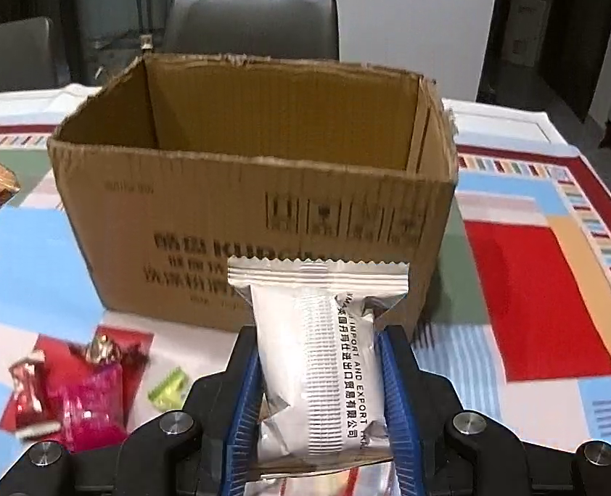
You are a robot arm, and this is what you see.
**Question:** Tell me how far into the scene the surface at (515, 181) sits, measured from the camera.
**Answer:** 48.0 cm

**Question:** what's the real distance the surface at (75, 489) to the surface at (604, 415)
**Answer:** 33.1 cm

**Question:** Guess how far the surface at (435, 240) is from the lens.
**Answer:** 23.0 cm

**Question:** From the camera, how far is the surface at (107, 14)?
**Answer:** 138.6 cm

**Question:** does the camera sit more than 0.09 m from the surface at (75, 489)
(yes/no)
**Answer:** no

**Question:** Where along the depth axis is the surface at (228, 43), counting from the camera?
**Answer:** 85.7 cm

